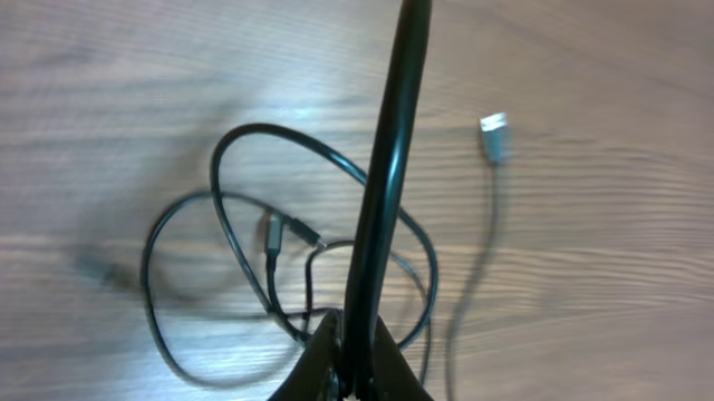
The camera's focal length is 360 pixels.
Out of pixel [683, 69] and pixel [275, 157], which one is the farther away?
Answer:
pixel [683, 69]
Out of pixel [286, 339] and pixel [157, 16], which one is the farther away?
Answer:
pixel [286, 339]
